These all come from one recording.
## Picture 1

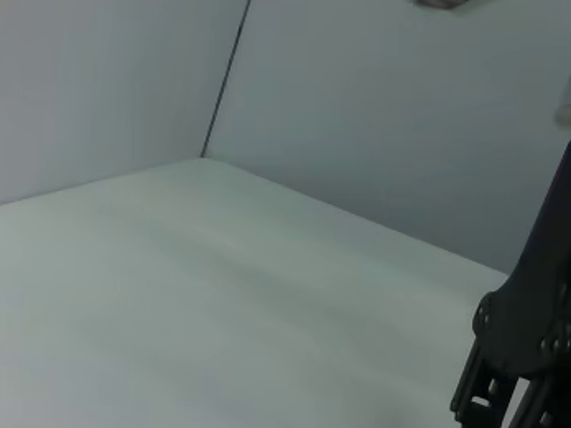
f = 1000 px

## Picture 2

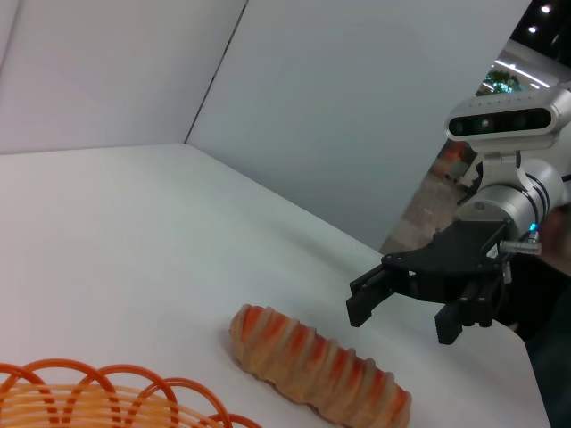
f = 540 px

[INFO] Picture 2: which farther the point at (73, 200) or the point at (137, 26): point at (137, 26)
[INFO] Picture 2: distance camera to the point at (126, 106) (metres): 0.651
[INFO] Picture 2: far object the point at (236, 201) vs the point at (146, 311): point at (236, 201)
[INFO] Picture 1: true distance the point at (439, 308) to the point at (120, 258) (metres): 0.218
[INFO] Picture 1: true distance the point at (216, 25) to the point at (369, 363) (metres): 0.346
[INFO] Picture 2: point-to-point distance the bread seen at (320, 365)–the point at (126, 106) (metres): 0.426
